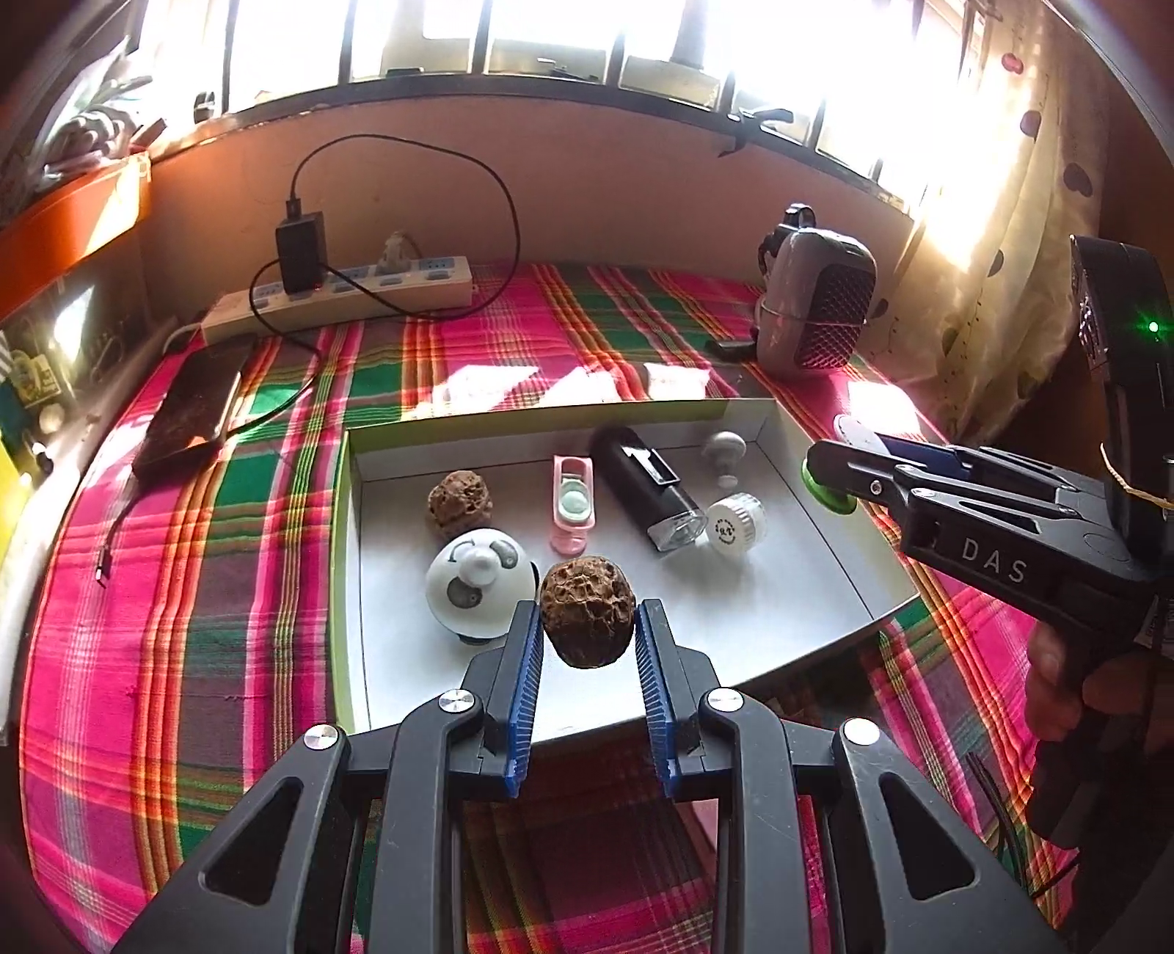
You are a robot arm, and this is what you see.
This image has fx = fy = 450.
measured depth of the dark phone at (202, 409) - 21 centimetres
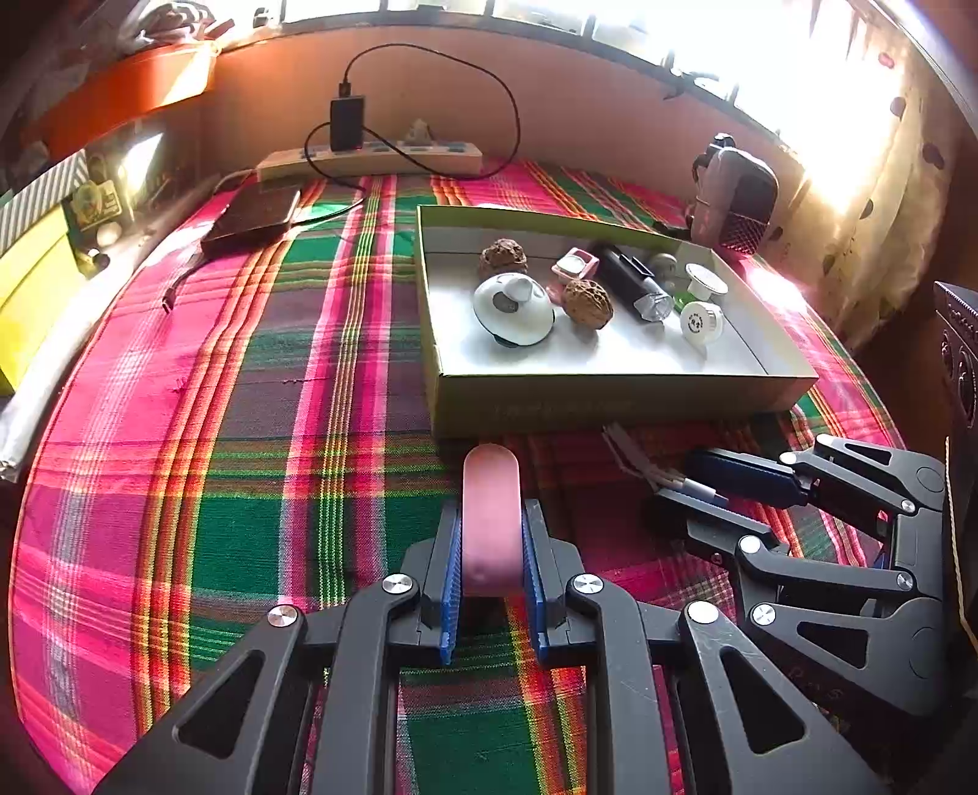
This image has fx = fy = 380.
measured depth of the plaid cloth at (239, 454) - 13 centimetres
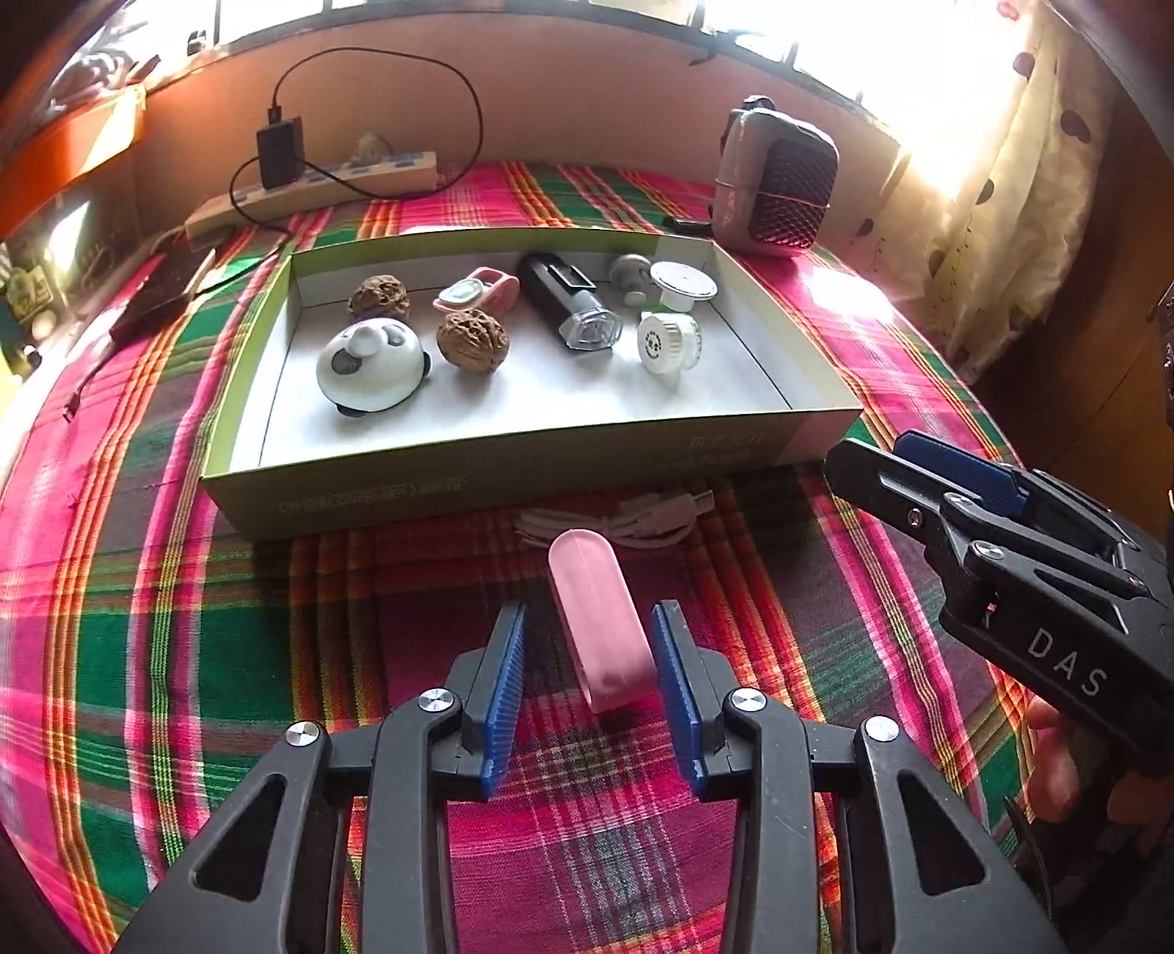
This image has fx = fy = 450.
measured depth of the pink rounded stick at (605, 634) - 11 centimetres
